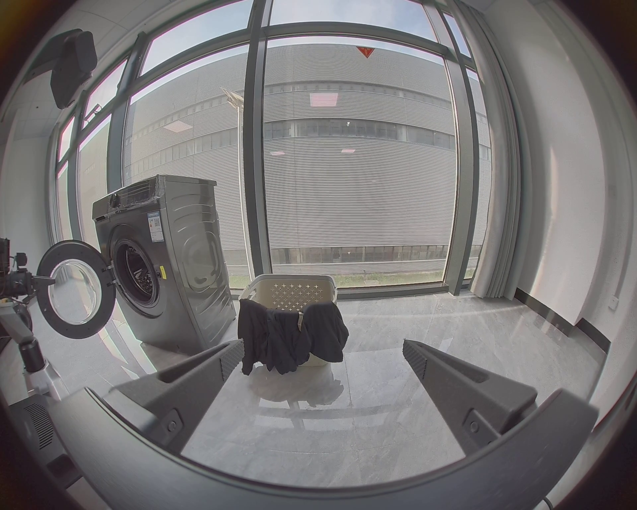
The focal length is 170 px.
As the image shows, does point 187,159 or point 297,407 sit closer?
point 297,407

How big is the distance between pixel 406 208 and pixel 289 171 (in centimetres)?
84.9

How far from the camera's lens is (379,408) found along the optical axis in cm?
49.0

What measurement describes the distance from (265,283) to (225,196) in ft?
2.318

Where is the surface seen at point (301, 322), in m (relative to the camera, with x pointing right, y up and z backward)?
(-0.061, -0.240, -0.589)

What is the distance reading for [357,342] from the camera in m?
0.833

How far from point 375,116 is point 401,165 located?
1.267 feet

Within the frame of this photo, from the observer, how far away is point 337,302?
47.40 inches

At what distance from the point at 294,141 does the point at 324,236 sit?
66.9cm

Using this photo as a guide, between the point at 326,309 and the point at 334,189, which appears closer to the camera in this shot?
the point at 326,309

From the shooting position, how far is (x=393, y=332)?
0.877 m

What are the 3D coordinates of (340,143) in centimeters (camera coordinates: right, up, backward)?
(14.4, 71.8, -99.4)

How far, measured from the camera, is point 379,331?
2.964 ft

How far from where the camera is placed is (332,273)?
4.170 feet

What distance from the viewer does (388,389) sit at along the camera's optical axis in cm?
56.1

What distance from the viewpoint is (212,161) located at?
996 mm
